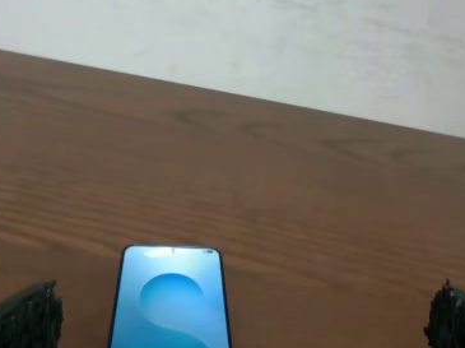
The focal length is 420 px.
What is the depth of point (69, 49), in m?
0.570
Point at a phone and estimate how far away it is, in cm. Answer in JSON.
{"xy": [171, 338], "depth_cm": 25.7}
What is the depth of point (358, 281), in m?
0.344
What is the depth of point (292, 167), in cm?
47.3
